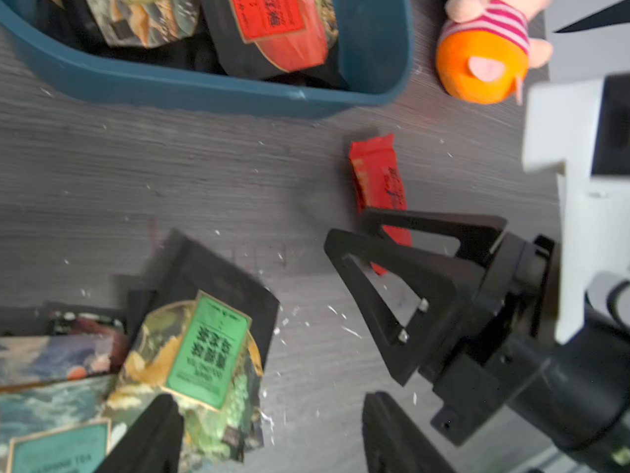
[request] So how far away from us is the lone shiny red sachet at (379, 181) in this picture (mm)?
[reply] Looks like 293 millimetres.
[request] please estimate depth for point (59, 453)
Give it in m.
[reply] Depth: 0.126 metres.
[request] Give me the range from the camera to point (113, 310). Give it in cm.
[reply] 16.6 centimetres from the camera.
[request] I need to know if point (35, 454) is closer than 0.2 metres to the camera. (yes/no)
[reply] Yes.
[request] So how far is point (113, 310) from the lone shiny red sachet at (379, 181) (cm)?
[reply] About 22.1 centimetres apart.
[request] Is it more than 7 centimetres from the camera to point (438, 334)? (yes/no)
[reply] Yes.
